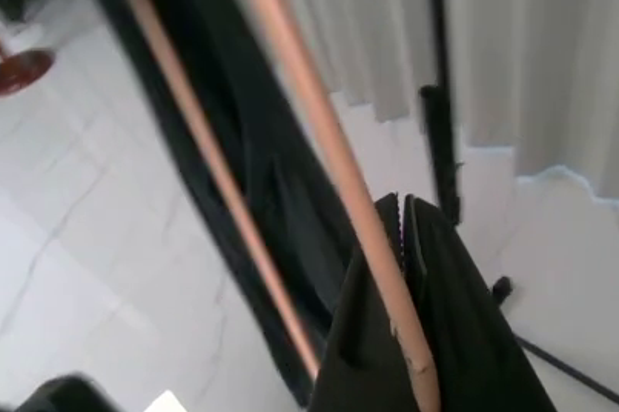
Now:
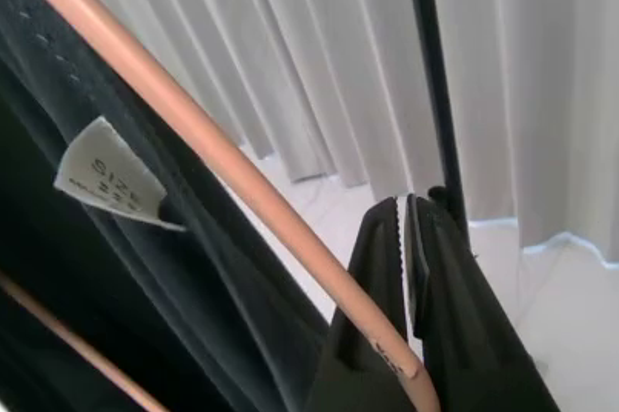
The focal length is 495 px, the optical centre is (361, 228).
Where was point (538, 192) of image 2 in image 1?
[537, 122]
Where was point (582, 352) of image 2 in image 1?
[559, 280]
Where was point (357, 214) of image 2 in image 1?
[356, 132]
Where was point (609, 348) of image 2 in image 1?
[585, 278]
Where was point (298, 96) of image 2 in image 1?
[306, 4]
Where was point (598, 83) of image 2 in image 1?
[610, 10]
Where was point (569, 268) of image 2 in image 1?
[558, 201]
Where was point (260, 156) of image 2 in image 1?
hidden
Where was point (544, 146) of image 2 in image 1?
[549, 74]
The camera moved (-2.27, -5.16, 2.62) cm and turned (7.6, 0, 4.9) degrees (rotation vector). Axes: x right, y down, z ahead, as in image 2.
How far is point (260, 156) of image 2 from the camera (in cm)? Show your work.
In image 1: hidden, so can't triangulate
Depth by eye ≈ 215.9 cm
